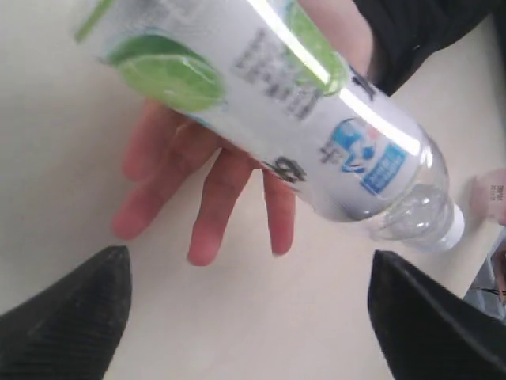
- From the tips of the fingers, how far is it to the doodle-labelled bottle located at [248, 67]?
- 6.2 centimetres
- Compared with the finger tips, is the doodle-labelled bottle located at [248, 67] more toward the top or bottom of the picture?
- top
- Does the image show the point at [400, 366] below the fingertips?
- yes
